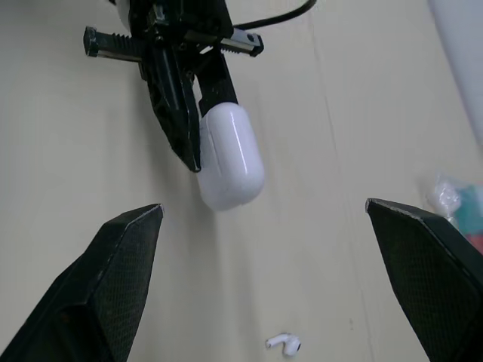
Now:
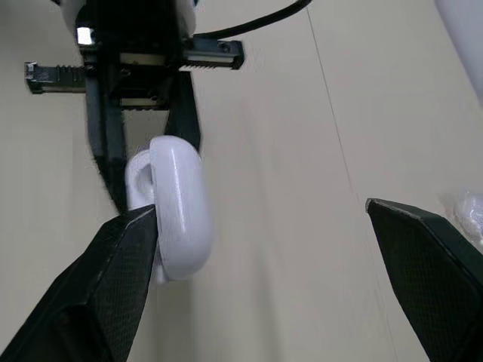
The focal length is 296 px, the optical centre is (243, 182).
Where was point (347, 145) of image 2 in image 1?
[337, 128]
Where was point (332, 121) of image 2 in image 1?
[325, 105]
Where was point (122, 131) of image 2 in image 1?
moved
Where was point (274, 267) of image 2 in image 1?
[264, 232]
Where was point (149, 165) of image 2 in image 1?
moved
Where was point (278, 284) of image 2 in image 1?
[268, 247]
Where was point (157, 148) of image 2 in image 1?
moved
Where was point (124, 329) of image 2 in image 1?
on the gripper
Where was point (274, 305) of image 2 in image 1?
[263, 265]
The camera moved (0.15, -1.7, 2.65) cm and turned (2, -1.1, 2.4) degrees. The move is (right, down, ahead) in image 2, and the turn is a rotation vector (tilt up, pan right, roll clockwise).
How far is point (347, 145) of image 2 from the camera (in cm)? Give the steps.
Same point in image 1: (337, 128)
Lens distortion: small
Corrected for the turn = (337, 128) rotated by (-2, 1.1, -2.4) degrees = (341, 134)
Parallax in y = 134 - 145 = -11 px
Pixels from centre = 134 - 182 = -48 px
Depth = (focal length * move down - pixels from centre * move ahead) / parallax = (296 * (-1.7) - (-48) * 2.65) / (-11) = (-503.2 - (-127.2)) / (-11) = -376 / (-11) = 34.2 cm
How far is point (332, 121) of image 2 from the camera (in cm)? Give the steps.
Same point in image 1: (325, 105)
Lens distortion: small
Corrected for the turn = (325, 105) rotated by (-2, 1.1, -2.4) degrees = (327, 112)
Parallax in y = 112 - 121 = -9 px, too small to triangulate
Depth: about 35.3 cm
